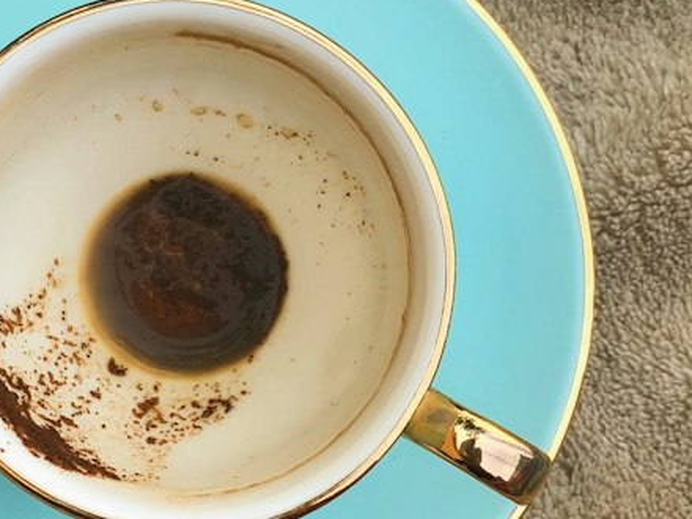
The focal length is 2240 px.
The gold cup handle at (x=478, y=445) has a width of 0.9 cm.
From the viewpoint of this photo, the white teacup at (x=206, y=269) is 38.7 cm away.
